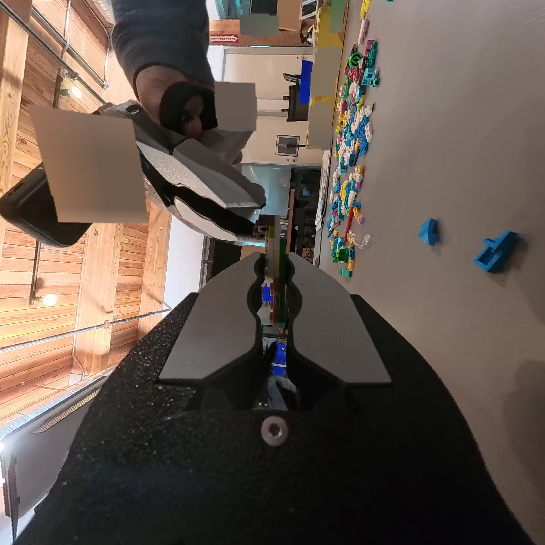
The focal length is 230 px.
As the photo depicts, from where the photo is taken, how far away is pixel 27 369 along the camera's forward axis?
2.41 m

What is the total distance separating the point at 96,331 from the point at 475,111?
3728 mm

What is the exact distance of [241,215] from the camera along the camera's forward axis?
6.61 inches

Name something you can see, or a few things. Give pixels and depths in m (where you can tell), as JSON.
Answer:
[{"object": "yellow box", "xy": [324, 88]}, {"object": "grey table", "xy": [442, 147], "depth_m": 0.120}]

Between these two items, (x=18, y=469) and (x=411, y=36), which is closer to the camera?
(x=411, y=36)

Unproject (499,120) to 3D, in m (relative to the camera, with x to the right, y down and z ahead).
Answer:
(0.086, -0.058, 0.086)

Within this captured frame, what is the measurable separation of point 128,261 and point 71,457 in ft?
14.31

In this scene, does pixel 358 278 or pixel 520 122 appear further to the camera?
pixel 358 278

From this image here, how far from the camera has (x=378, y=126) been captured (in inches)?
8.92

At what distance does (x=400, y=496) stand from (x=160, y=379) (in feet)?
0.20

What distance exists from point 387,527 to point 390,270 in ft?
0.50

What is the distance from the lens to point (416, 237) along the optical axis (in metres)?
0.14

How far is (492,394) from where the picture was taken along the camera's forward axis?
7.9cm

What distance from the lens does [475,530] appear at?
38 millimetres

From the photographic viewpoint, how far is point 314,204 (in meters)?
4.22

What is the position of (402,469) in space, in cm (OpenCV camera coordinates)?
(2.5, 3.8, 4.4)

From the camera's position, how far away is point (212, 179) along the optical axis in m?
0.12

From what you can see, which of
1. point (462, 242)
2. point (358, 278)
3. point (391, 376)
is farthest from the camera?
point (358, 278)
